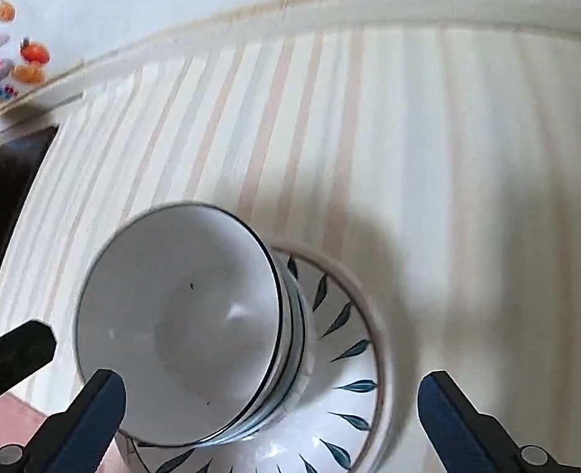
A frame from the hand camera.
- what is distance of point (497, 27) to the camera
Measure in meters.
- 0.318 meters
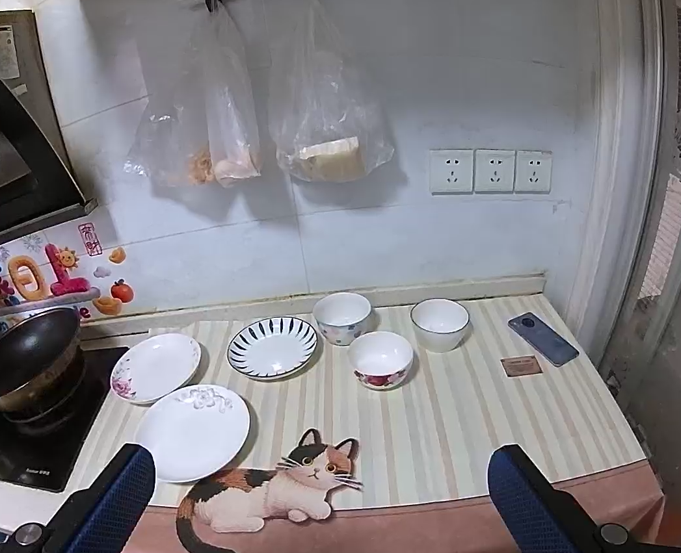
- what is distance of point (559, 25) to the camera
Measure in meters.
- 0.581 meters
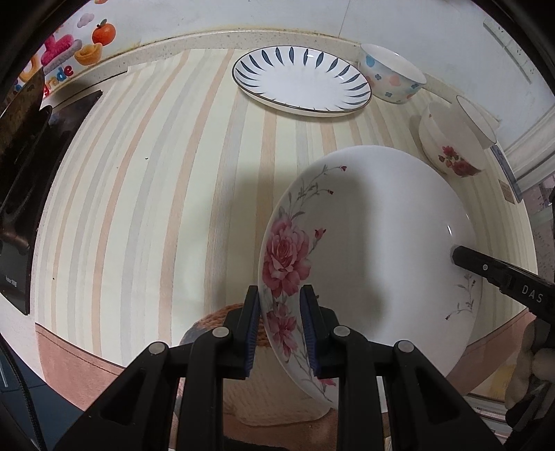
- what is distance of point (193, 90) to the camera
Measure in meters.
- 0.226 meters
